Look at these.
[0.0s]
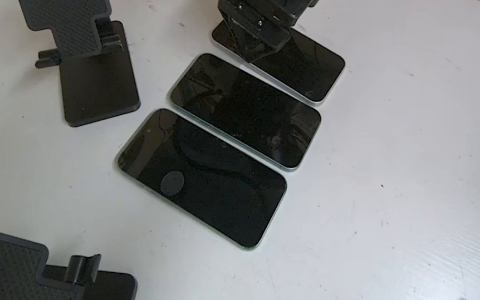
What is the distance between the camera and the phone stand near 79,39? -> 13.1 inches
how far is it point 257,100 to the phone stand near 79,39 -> 6.8 inches
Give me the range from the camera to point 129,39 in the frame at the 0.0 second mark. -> 16.6 inches
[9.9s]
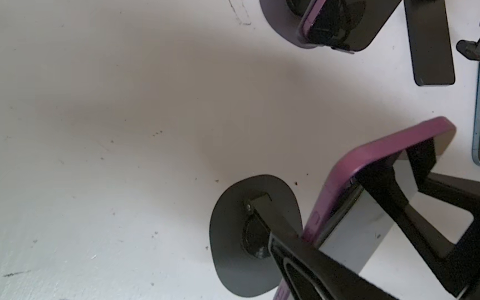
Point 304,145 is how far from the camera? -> 12.7 inches
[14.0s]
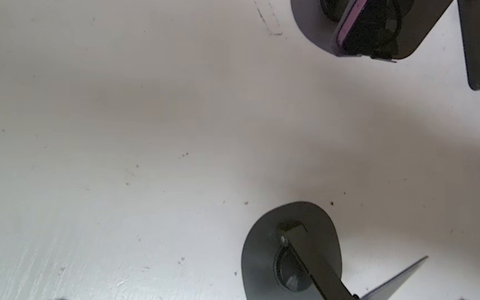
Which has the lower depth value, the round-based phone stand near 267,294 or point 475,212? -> The round-based phone stand near 267,294
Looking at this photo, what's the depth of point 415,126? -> 13.0 inches
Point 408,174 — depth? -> 12.8 inches
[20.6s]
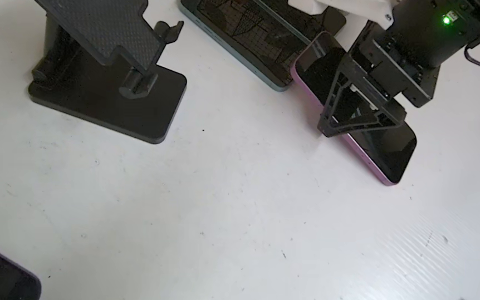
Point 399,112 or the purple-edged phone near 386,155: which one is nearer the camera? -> Point 399,112
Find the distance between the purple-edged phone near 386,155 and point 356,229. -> 3.0 inches
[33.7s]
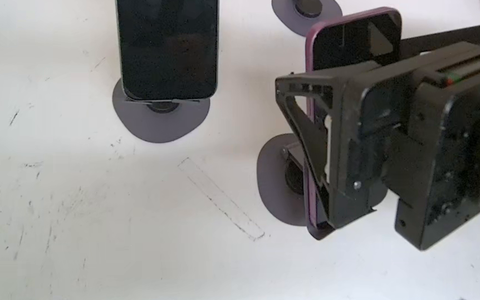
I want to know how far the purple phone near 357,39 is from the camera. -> 8.7 inches
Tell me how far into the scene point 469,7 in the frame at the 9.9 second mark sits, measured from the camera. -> 18.6 inches
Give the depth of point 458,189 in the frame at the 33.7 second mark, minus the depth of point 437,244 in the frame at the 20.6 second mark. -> -7.6 inches
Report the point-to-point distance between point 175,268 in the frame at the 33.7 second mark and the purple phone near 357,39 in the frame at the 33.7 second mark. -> 8.0 inches
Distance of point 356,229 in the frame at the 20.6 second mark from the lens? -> 12.8 inches
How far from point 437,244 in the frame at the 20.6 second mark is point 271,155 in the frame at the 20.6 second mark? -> 6.6 inches
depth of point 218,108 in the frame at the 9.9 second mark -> 11.2 inches
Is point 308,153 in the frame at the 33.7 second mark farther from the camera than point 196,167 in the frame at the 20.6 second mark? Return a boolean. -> False
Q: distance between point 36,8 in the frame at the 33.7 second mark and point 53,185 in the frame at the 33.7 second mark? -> 7.1 inches
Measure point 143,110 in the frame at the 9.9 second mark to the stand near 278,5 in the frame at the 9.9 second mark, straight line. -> 5.8 inches
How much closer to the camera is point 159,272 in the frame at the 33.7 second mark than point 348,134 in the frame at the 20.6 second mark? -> 2.1 inches
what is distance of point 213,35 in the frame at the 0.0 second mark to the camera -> 16.3 inches
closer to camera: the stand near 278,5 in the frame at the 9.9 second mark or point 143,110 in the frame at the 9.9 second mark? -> Point 143,110 in the frame at the 9.9 second mark
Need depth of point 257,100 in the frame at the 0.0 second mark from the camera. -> 15.0 inches
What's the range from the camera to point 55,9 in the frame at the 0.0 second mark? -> 12.5 inches
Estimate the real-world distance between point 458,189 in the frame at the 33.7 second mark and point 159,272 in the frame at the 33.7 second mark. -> 8.6 inches
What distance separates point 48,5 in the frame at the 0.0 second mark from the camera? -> 12.5 inches
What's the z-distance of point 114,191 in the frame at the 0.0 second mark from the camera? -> 13.6 inches
